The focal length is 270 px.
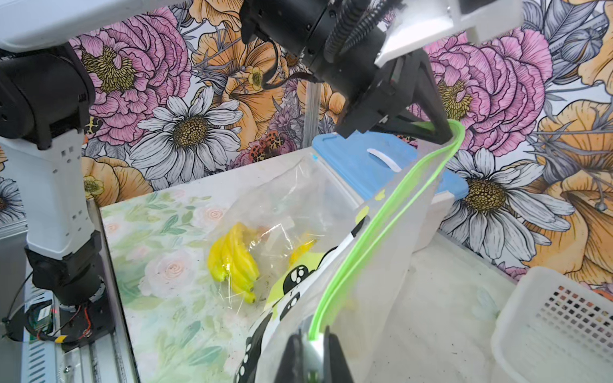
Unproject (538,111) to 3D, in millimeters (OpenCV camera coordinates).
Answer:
(464, -149, 525)

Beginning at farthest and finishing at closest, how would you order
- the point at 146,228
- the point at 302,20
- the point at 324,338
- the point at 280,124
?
the point at 280,124
the point at 146,228
the point at 302,20
the point at 324,338

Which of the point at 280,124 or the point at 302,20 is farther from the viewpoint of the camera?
the point at 280,124

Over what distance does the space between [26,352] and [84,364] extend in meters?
0.09

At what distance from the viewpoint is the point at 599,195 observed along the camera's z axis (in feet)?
1.59

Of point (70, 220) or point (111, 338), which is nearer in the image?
point (70, 220)

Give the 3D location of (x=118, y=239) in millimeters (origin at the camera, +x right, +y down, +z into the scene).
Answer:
(-416, 99, 605)

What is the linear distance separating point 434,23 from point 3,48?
1.214 feet

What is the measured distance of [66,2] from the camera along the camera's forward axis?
0.23m

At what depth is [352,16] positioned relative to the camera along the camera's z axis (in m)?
0.19

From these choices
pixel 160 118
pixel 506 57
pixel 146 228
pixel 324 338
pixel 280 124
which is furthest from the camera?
pixel 280 124

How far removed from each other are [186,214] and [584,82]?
854mm

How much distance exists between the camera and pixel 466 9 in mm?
163

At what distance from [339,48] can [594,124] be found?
0.56 metres

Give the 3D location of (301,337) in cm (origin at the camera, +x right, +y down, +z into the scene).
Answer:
(-0.2, 4.7, 9.3)

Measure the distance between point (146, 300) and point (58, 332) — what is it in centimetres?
12.3

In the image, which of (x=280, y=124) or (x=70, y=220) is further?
(x=280, y=124)

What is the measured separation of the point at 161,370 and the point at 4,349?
24.4cm

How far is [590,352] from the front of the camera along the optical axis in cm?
47.1

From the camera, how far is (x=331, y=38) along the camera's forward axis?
20.4 cm

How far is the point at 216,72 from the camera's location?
0.74 m

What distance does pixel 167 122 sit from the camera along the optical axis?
0.73 metres

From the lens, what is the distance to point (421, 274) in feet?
1.97
